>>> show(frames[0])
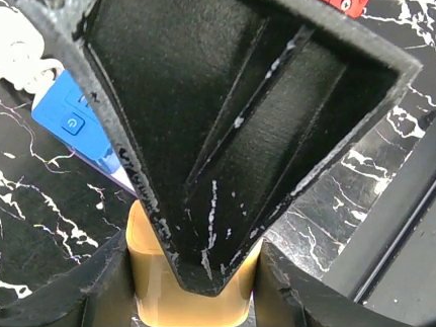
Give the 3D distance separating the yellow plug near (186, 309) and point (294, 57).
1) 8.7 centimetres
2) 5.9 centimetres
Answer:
1) 8.7 centimetres
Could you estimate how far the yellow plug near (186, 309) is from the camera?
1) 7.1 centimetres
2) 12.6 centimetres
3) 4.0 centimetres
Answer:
2) 12.6 centimetres
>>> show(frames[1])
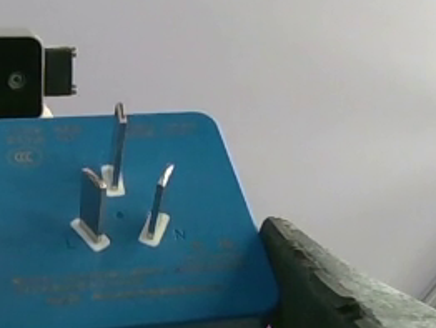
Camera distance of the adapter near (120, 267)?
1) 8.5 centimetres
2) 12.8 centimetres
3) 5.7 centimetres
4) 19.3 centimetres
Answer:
2) 12.8 centimetres
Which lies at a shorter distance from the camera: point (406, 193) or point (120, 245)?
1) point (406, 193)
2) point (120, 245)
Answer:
2) point (120, 245)
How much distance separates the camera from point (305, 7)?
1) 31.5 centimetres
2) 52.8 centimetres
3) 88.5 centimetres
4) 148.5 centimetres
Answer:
3) 88.5 centimetres
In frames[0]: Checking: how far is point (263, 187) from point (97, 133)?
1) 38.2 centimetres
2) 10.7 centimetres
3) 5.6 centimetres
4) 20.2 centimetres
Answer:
4) 20.2 centimetres
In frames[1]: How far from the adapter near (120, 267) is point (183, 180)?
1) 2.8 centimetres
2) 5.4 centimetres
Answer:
1) 2.8 centimetres
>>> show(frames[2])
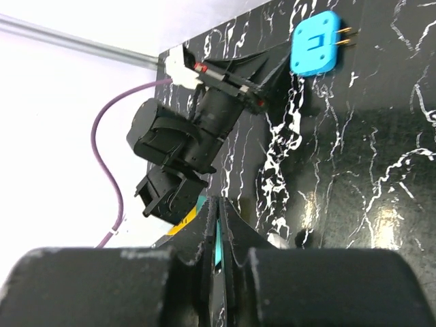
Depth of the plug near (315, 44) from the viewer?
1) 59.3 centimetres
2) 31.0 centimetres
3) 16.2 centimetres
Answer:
2) 31.0 centimetres
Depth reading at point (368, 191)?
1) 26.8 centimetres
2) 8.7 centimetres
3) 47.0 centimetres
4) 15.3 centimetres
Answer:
1) 26.8 centimetres
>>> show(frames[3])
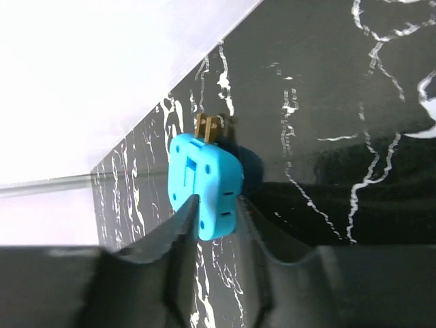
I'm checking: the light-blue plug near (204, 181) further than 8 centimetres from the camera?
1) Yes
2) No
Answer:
1) Yes
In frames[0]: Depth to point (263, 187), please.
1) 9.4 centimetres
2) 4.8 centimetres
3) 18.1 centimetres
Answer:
1) 9.4 centimetres
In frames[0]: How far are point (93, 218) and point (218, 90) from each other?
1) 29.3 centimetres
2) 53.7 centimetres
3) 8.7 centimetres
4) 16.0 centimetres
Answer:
1) 29.3 centimetres
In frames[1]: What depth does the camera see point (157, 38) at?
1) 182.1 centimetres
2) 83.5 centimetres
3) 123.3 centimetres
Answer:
2) 83.5 centimetres
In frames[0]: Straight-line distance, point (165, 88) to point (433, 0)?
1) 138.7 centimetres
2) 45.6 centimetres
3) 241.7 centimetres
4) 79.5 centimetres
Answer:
2) 45.6 centimetres
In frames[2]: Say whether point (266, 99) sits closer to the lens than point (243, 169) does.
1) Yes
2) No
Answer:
1) Yes
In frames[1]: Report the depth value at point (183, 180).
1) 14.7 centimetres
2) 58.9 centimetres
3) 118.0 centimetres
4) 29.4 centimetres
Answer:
1) 14.7 centimetres
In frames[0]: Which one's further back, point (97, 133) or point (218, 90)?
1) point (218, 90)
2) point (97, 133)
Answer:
2) point (97, 133)
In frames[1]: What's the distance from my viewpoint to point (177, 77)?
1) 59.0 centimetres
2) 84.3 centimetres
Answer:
2) 84.3 centimetres
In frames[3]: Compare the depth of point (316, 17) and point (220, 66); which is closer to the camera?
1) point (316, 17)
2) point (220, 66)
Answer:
1) point (316, 17)
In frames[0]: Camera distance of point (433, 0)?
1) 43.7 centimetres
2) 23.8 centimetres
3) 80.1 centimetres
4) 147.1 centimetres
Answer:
1) 43.7 centimetres
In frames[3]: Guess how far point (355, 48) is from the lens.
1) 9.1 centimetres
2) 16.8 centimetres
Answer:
1) 9.1 centimetres
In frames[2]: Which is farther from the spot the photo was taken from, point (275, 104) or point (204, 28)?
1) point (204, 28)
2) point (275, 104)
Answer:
1) point (204, 28)
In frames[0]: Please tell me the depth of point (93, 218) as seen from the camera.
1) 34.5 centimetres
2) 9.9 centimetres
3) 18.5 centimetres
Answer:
1) 34.5 centimetres
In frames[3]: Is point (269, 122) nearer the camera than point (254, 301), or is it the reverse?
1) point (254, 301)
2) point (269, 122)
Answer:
1) point (254, 301)
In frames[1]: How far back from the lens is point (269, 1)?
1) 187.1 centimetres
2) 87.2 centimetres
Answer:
2) 87.2 centimetres
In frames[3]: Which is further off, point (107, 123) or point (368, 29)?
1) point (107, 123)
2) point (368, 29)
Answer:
1) point (107, 123)
